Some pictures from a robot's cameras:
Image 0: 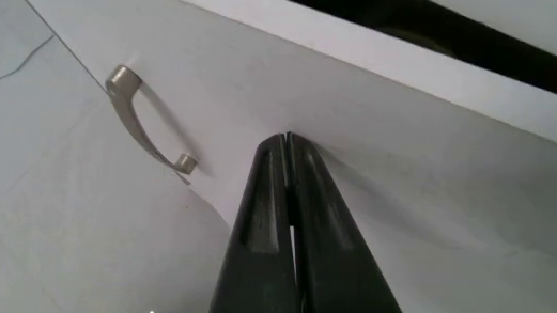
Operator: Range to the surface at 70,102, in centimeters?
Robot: Approximately 101.3cm.
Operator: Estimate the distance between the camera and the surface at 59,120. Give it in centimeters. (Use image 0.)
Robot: Its depth is about 98.9cm.
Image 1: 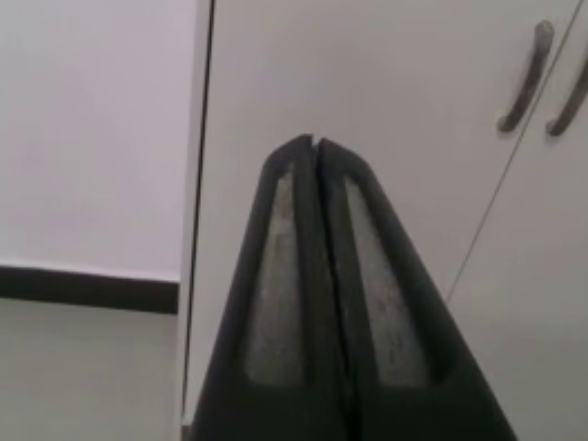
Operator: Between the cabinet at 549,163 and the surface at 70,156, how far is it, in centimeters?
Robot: approx 56.4cm
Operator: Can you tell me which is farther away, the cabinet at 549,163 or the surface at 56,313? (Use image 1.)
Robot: My answer is the surface at 56,313.
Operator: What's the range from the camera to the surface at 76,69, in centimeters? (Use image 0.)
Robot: About 105.9cm.
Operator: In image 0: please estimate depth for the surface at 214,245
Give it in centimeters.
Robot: About 81.5cm.
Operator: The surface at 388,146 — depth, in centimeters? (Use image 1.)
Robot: I'd say 53.1cm.
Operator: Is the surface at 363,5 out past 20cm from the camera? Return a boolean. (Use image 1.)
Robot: True
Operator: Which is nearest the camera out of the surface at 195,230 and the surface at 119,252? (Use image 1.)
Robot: That's the surface at 195,230.
